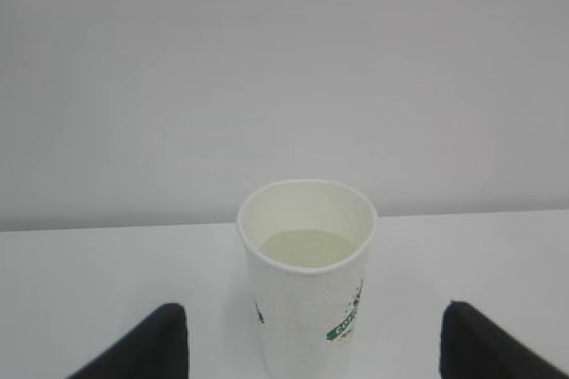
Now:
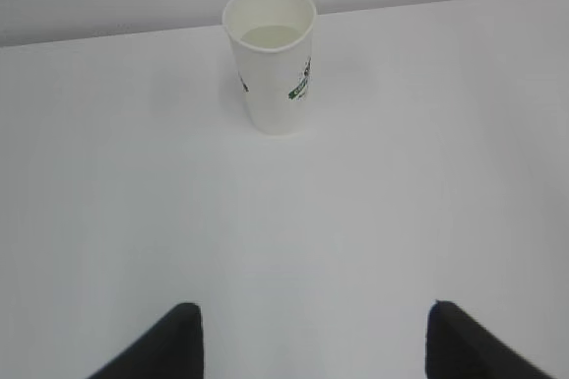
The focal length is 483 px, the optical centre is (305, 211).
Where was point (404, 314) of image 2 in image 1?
out of view
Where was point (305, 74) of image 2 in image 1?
[355, 304]
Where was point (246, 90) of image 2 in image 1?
[262, 321]
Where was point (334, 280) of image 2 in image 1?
out of view
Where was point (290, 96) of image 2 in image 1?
[330, 337]
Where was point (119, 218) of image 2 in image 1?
out of view
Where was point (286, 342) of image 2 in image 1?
out of view
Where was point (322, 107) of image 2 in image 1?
[373, 349]
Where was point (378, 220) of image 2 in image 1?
out of view
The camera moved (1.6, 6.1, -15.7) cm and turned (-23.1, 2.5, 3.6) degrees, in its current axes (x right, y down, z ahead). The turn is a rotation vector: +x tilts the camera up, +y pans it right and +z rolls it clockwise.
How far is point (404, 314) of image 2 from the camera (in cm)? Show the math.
Same point in image 1: out of view, so can't triangulate
Depth by eye ≈ 37.4 cm
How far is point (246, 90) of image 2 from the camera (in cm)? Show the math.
Same point in image 1: (262, 321)
Lens distortion: small
Without the rotation = (262, 321) rotated by (23.1, -2.5, -3.6) degrees = (242, 127)
Parallax in y = 127 - 90 = 37 px
Pixels from centre = 127 - 211 = -84 px
Depth = (focal length × move down - pixels from centre × move ahead) / parallax = (483 × 6.1 - (-84) × (-15.7)) / 37 = (2946.3 - 1318.8) / 37 = 1627.5 / 37 = 44.0 cm
